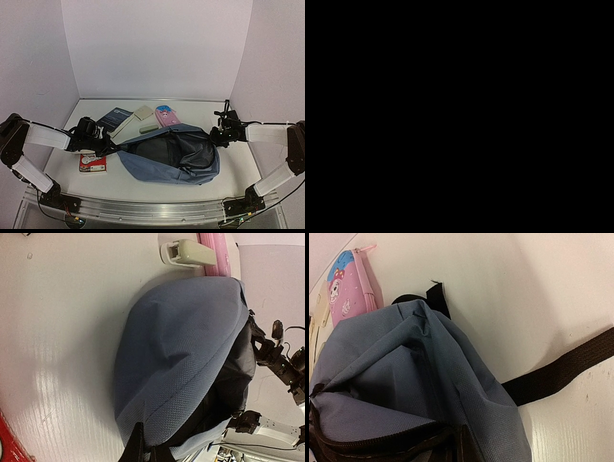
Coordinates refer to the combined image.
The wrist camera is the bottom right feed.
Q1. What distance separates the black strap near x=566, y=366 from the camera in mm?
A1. 125

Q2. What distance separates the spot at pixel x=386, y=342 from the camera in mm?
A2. 156

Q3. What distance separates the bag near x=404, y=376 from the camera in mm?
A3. 157

